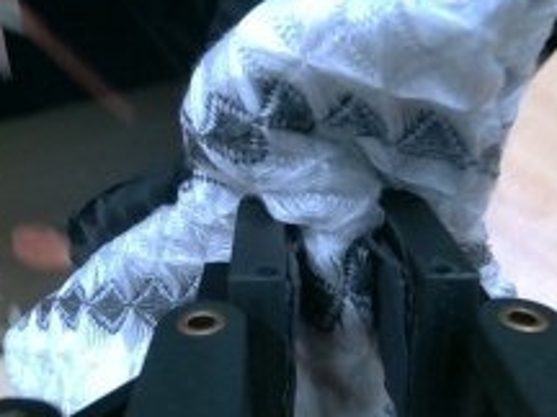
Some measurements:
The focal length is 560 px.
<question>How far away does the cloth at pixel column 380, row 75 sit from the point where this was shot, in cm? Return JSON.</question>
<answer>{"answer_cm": 7.2}</answer>
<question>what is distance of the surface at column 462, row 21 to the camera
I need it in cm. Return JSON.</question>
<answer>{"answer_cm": 6.4}</answer>
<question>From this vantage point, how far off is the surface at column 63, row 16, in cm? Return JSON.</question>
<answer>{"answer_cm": 8.8}</answer>
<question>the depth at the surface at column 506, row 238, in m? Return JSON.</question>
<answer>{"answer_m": 0.231}</answer>
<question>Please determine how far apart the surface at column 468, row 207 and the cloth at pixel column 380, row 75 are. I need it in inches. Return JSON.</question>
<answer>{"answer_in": 1.3}</answer>
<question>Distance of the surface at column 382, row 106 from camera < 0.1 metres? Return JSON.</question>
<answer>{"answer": true}</answer>
